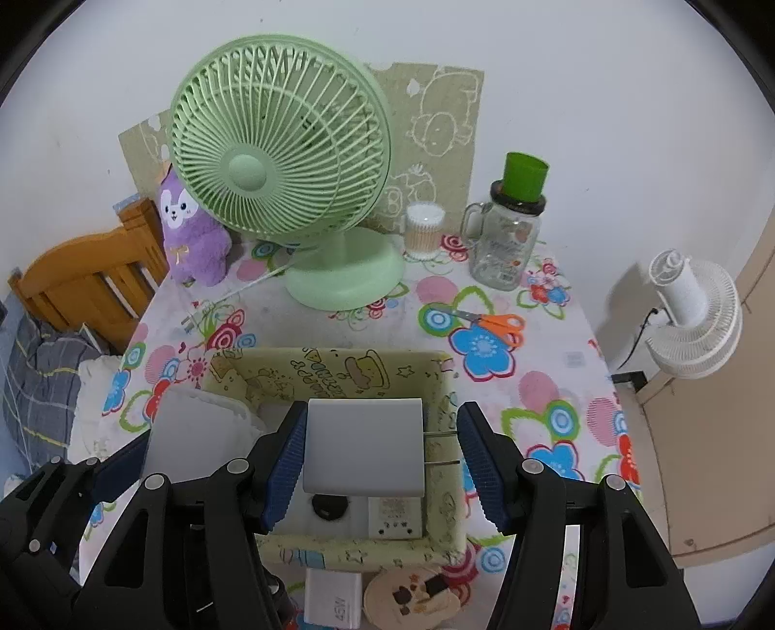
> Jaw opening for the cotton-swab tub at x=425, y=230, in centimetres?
5.7 cm or so.
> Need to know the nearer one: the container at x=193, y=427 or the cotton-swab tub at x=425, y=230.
The container sits closer.
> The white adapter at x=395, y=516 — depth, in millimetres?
Around 210 mm.
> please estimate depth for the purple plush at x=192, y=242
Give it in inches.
Approximately 14.4 in.
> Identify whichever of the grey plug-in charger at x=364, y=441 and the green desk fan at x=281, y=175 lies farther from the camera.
The more distant is the green desk fan.
